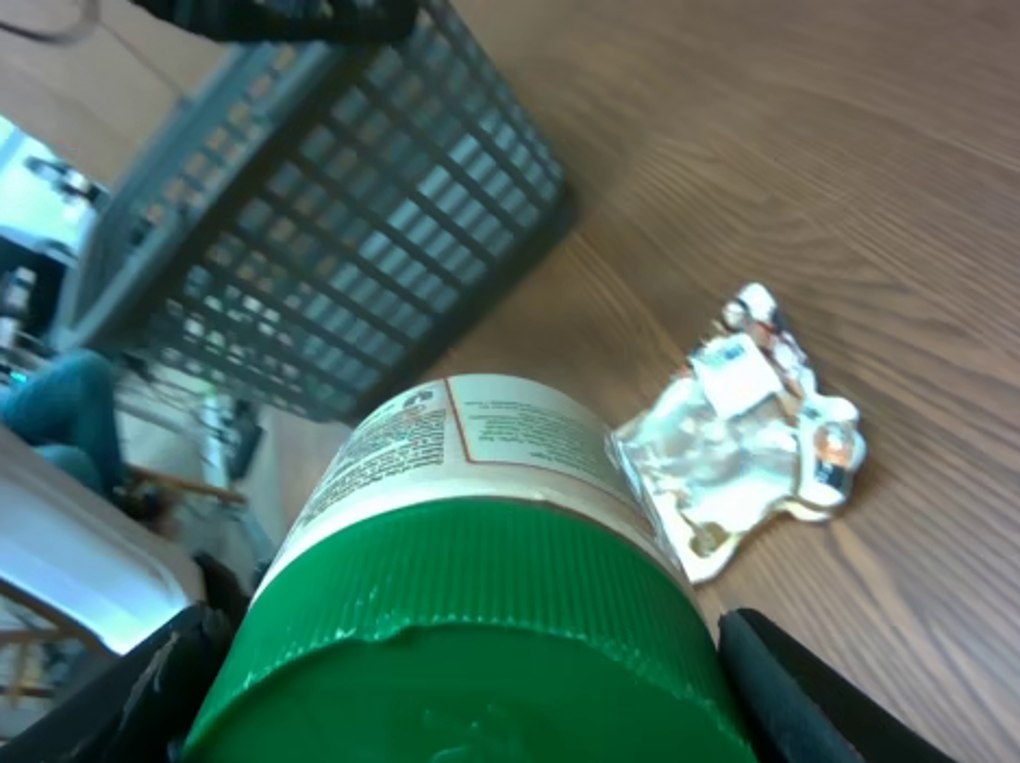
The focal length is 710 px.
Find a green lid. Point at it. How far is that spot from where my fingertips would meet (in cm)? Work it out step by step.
Where the fingertips would meet: pixel (488, 647), depth ~ 9.5 cm
Green lid: pixel (475, 644), depth ~ 7.1 cm
Ahead = object depth - fingertip depth = 7.1 - 9.5 = -2.4 cm
Right of the fingertips ~ -0.1 cm
Down from the fingertips ~ -0.9 cm
Distance = sqrt(ahead**2 + right**2 + down**2) = sqrt((-2.4)**2 + (-0.1)**2 + (-0.9)**2) = 2.6 cm
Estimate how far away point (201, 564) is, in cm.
50.6
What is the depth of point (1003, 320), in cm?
38.0
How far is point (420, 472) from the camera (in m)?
0.10
